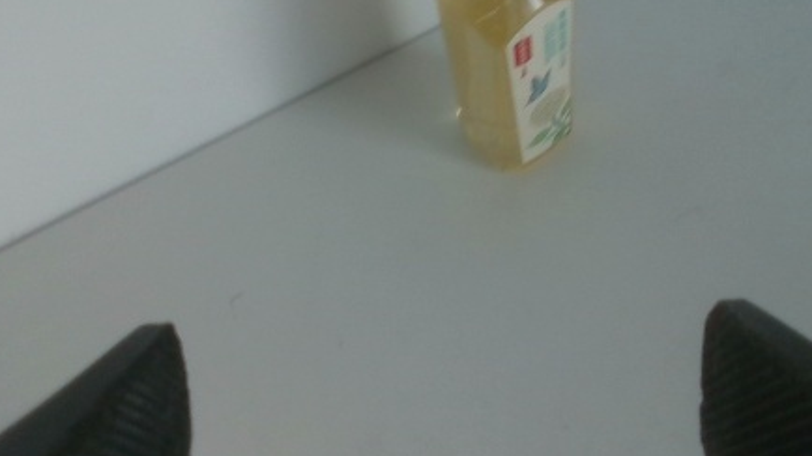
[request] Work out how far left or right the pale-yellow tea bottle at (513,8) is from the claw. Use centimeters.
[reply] right 3.8cm
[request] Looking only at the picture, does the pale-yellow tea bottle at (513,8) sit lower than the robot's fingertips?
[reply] no
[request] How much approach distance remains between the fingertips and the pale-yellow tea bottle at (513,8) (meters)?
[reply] about 0.302m
